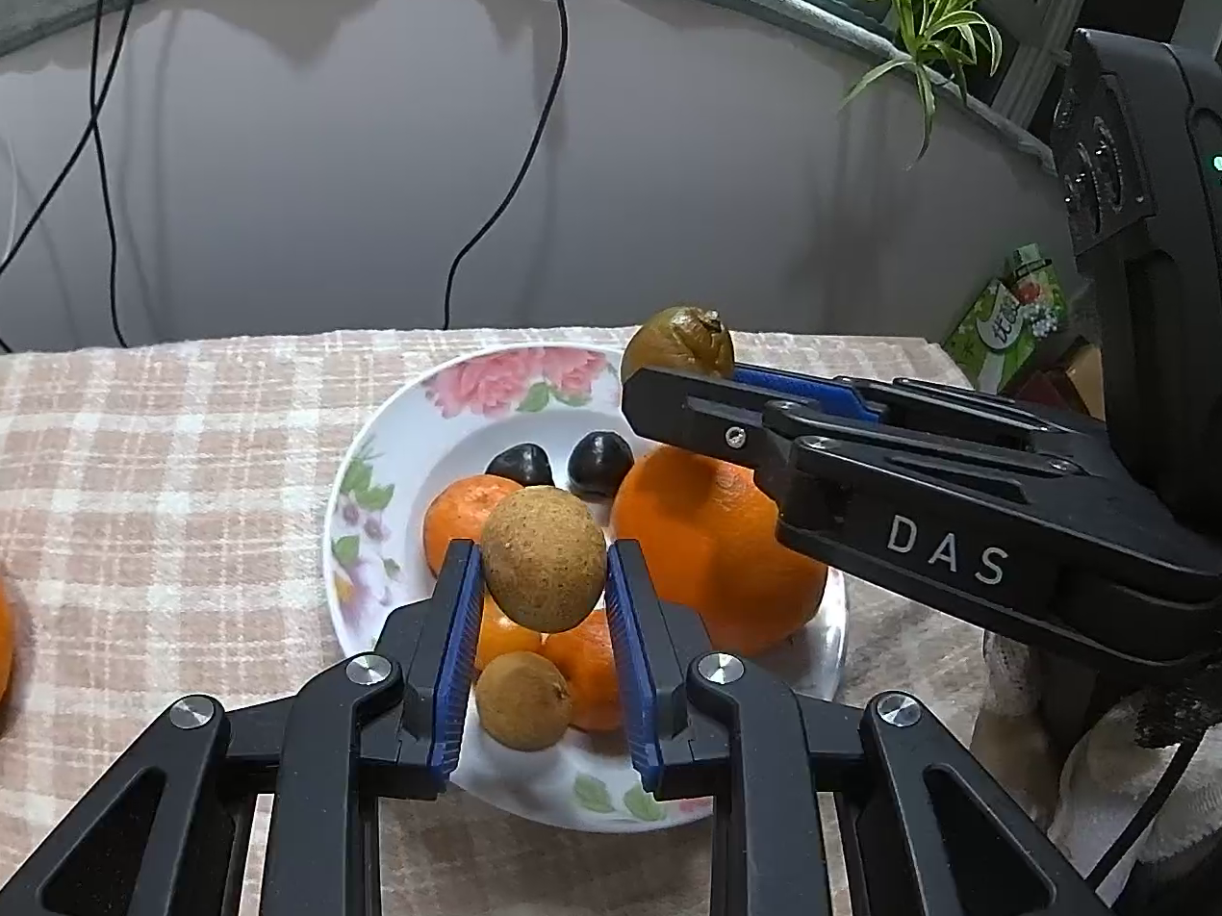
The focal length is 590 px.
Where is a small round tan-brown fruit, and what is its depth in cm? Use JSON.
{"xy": [543, 545], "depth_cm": 11.1}
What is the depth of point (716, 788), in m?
0.07
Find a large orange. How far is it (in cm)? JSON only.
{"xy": [698, 514], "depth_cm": 16.2}
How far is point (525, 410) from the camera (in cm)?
22.9
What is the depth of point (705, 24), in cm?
33.0
